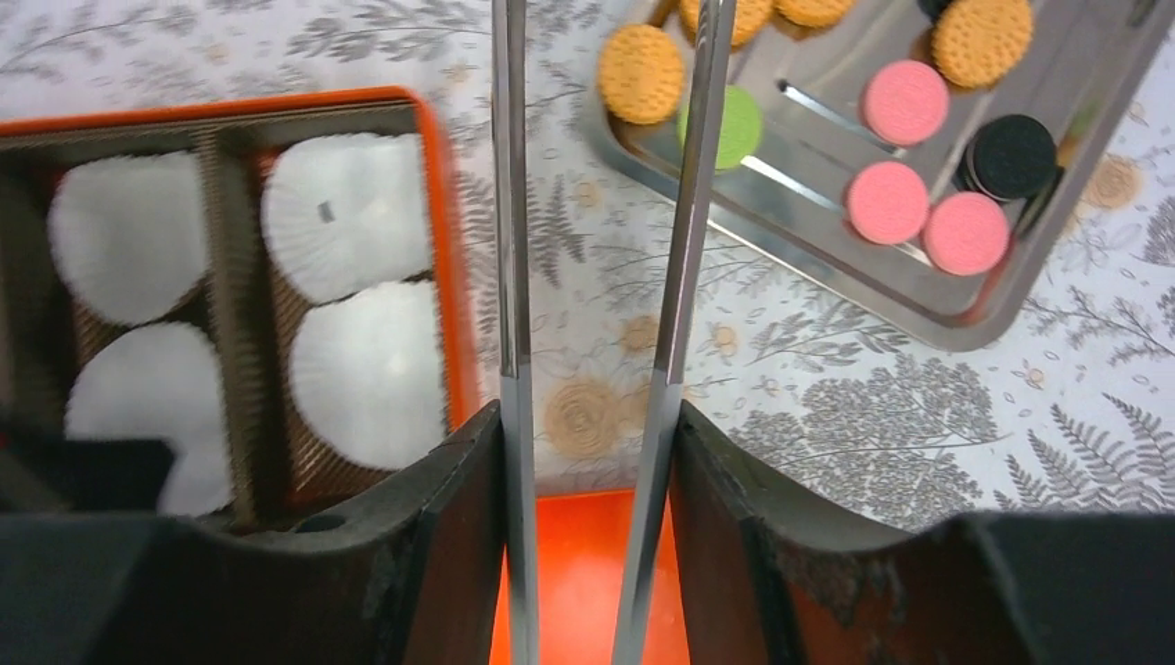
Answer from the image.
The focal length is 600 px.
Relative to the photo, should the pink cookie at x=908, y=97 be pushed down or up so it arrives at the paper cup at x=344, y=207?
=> down
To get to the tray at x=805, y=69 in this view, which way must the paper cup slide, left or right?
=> right
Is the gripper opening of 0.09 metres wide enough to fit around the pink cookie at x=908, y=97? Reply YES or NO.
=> YES
